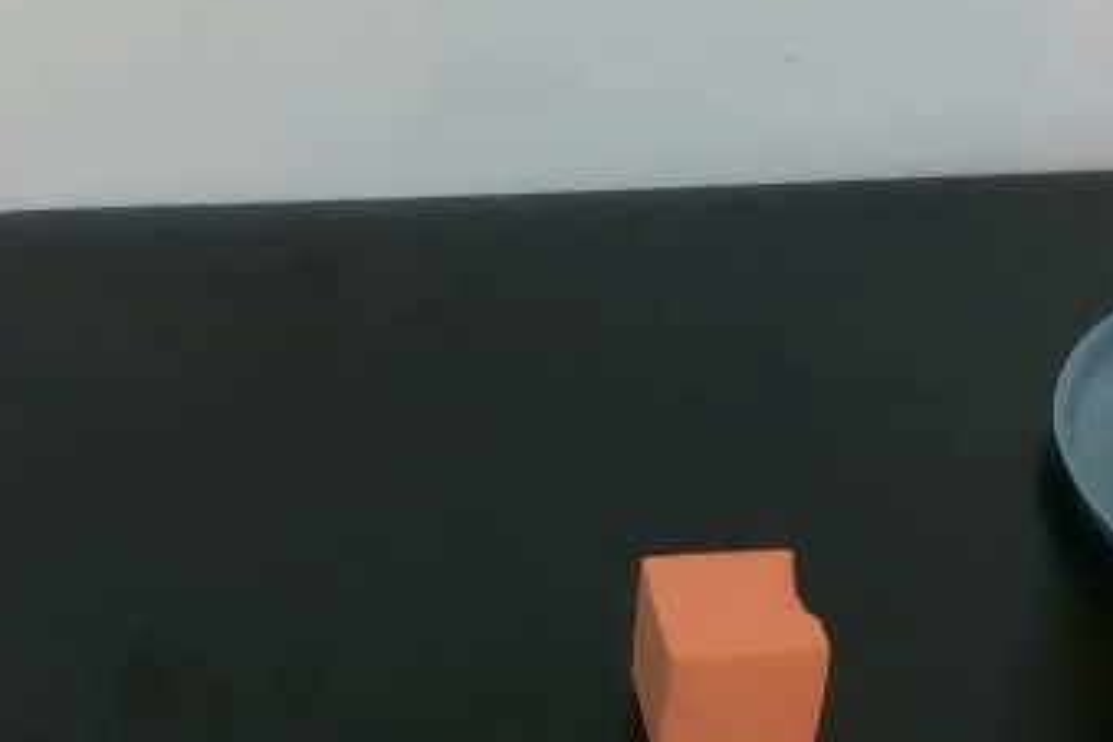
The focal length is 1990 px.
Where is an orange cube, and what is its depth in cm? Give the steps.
Location: (727, 654)
Edges: (634, 665), (827, 654)
Apparent size = sqrt((827 - 634)^2 + (665 - 654)^2) = 193 px
True size: about 4.5 cm
Depth = focal length * true size / apparent size = 1990 * 4.5 / 193 = 46.4 cm
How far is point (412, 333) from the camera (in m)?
0.604
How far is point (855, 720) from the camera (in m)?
0.473
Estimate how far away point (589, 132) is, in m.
0.659
